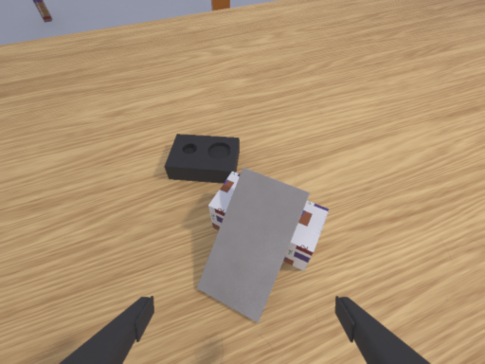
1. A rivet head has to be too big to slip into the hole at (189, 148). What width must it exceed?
1.7 cm
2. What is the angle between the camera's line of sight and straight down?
38 deg
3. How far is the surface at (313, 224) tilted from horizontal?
0 deg
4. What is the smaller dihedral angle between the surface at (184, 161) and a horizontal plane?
0 deg
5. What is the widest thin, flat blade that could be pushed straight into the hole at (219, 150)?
2.6 cm
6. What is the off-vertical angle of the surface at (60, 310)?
90 deg
